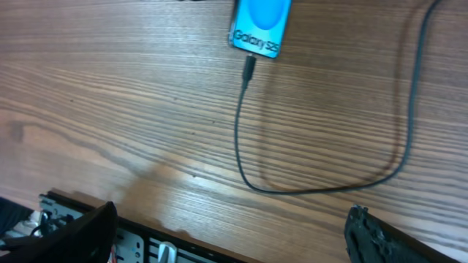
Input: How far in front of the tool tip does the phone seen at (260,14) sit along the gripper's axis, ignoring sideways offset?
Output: 202 mm
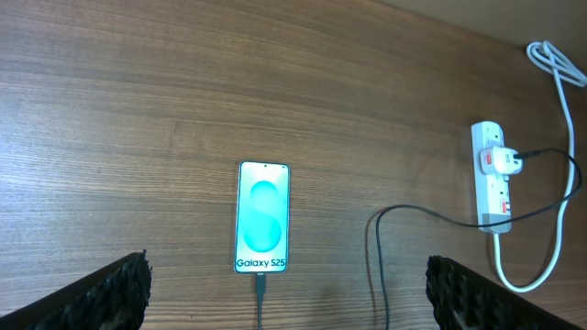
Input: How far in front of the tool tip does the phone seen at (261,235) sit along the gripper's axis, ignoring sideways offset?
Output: 243 mm
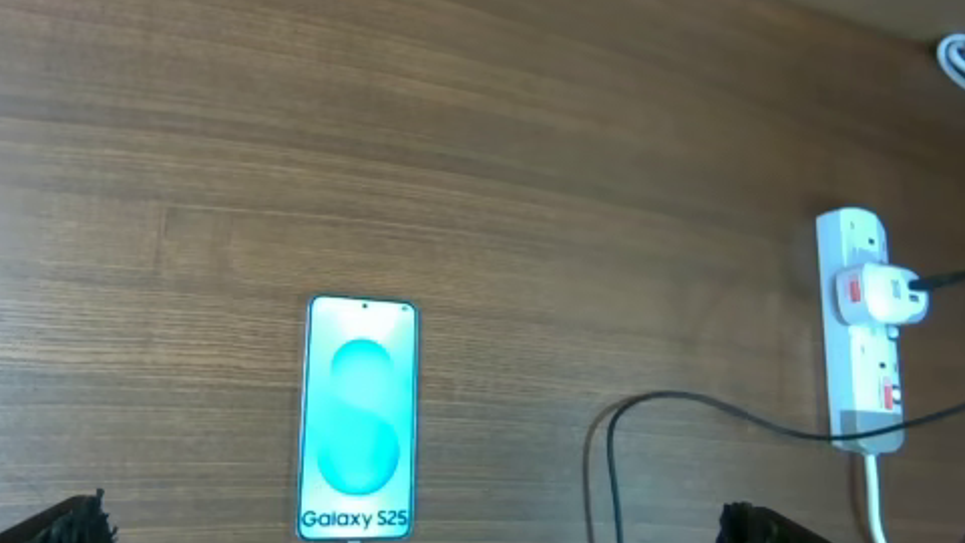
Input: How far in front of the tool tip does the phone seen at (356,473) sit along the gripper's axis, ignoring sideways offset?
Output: 237 mm
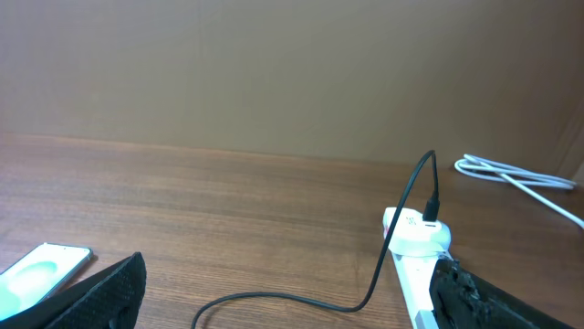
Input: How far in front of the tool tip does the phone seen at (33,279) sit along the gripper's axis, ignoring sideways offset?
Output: 152 mm
